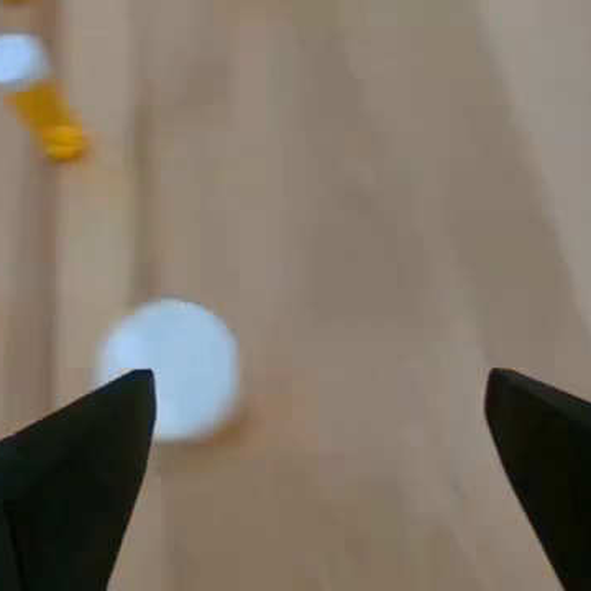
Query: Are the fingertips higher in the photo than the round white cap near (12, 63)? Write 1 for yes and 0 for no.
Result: 0
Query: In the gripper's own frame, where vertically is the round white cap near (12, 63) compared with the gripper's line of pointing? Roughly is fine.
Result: up 7 centimeters
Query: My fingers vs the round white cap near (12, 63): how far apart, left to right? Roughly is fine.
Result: left 12 centimeters
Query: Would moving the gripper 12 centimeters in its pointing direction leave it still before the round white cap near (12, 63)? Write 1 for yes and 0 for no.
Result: 1
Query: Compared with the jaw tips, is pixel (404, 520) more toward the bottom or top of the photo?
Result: bottom
